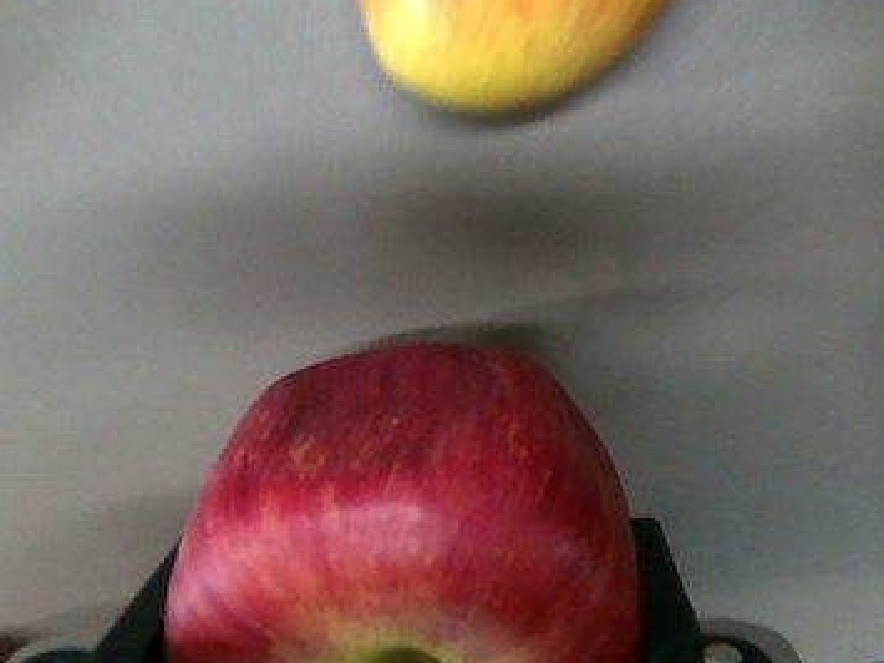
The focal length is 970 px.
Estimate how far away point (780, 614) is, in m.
0.194
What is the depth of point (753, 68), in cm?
17.1
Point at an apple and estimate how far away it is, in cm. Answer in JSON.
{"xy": [402, 601], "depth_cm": 12.0}
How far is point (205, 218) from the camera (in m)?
0.177
